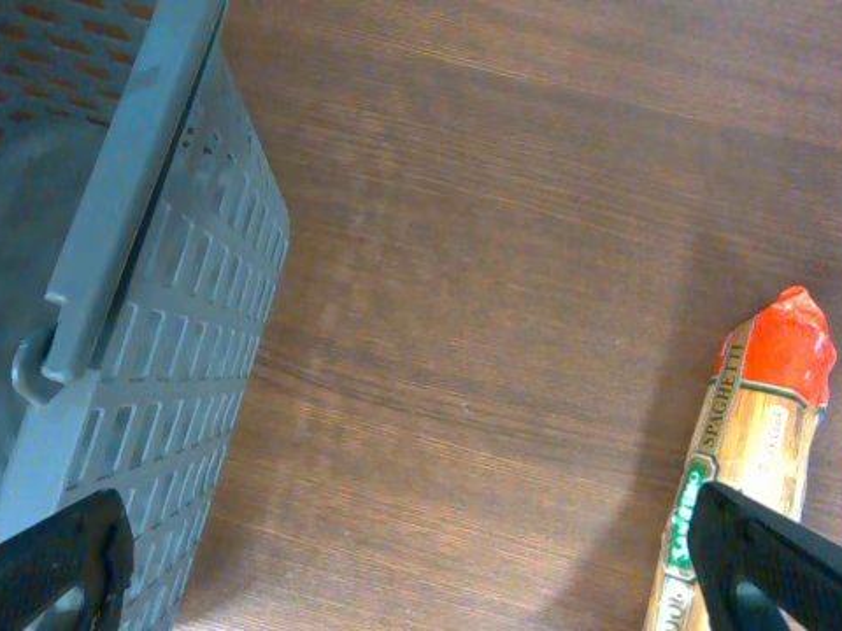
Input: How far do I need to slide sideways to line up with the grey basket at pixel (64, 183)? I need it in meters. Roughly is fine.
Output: 0.26 m to the left
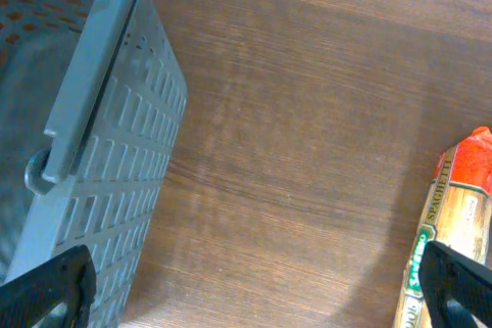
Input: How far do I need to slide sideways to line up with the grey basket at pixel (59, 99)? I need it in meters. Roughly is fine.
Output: 0.09 m to the left
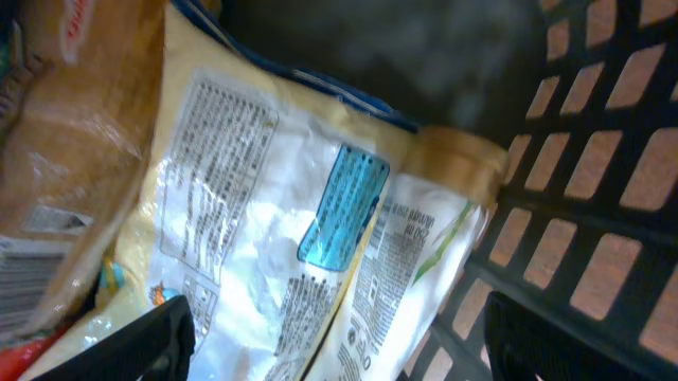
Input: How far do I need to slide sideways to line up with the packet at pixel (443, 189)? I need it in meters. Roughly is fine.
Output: 0.05 m to the right
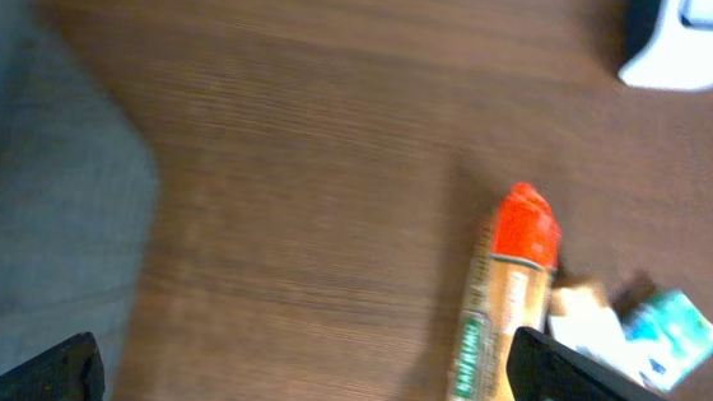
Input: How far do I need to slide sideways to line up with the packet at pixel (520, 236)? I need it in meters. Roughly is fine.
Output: 0.18 m to the right
